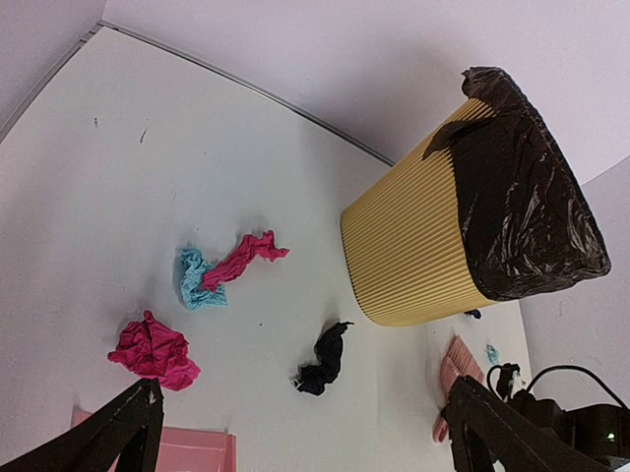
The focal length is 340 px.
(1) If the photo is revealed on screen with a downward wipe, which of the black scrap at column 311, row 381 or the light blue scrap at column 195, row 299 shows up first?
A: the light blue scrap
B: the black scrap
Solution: A
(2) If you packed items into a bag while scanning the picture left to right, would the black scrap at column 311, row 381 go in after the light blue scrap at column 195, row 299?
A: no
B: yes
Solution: B
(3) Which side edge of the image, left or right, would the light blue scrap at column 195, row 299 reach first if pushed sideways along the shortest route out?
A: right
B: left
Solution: B
